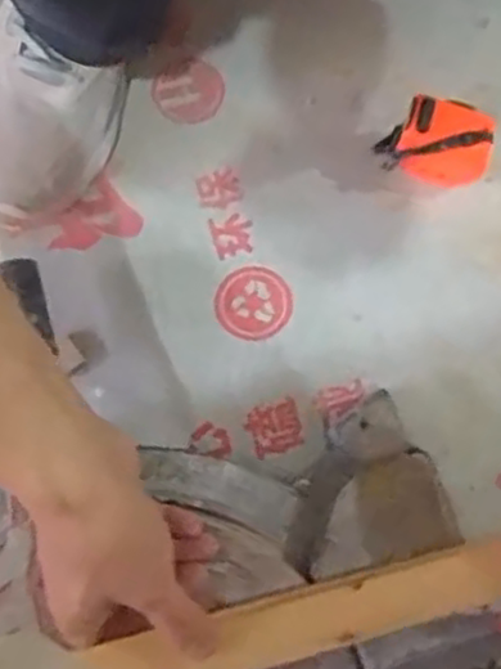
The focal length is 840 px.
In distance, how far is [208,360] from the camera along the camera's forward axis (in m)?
0.586

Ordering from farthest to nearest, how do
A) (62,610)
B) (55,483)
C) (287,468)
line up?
(287,468) → (62,610) → (55,483)

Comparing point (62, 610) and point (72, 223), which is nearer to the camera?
point (62, 610)

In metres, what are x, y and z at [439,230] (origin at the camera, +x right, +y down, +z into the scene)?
(0.137, -0.075, 0.613)

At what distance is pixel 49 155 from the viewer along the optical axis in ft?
1.834

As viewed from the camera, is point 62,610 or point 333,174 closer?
point 62,610

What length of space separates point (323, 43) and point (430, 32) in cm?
8.4

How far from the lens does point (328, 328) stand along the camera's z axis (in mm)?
594

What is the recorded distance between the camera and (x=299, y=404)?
22.84 inches

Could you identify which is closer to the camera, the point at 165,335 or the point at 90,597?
the point at 90,597

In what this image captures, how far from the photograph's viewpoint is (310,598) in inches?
17.75

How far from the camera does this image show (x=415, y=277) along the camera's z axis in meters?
0.606

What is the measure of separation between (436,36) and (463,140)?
13.6 cm

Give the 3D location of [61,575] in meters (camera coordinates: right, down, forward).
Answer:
(-0.090, 0.114, 0.399)

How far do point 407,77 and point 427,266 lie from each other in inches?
5.73

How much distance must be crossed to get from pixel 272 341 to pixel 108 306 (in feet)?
0.386

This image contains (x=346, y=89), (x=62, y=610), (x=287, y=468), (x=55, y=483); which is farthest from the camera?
(x=346, y=89)

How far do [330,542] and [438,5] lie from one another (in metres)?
0.417

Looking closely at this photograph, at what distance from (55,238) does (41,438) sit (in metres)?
0.264

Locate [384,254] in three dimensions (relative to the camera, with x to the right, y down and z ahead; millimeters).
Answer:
(96, -58, 608)

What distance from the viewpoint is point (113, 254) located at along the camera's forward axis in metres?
0.600

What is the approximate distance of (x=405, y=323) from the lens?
599 mm

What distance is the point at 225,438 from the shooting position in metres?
0.573
